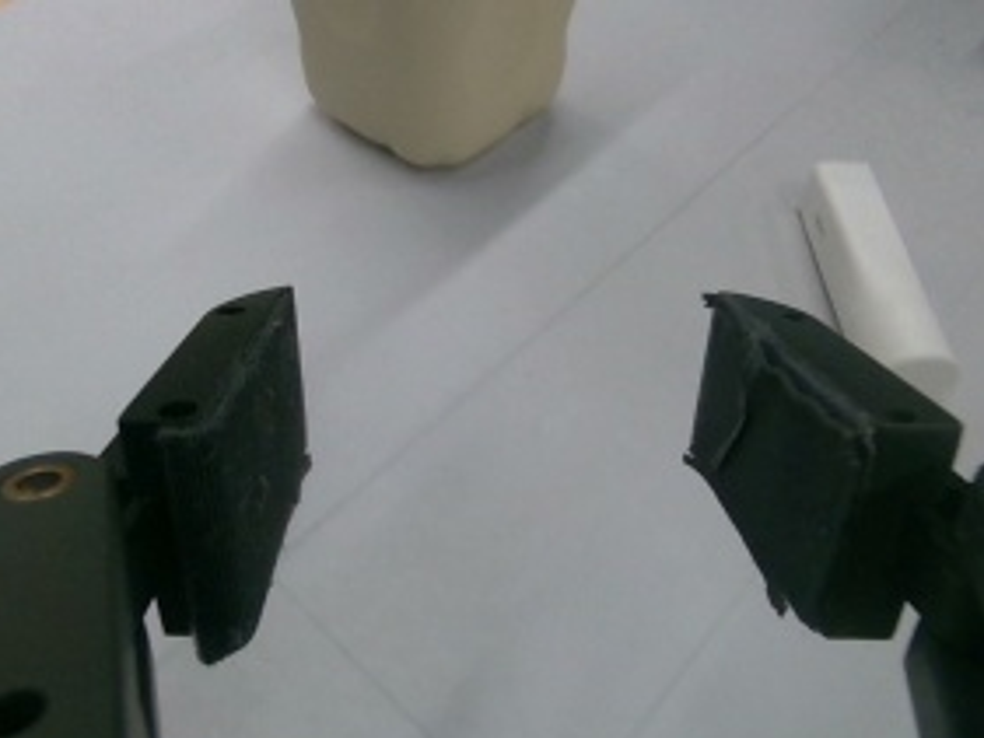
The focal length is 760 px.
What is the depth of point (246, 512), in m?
0.088
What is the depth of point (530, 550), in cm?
19.8
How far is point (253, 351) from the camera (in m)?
0.093
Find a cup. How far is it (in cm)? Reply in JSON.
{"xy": [439, 71], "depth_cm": 24.0}
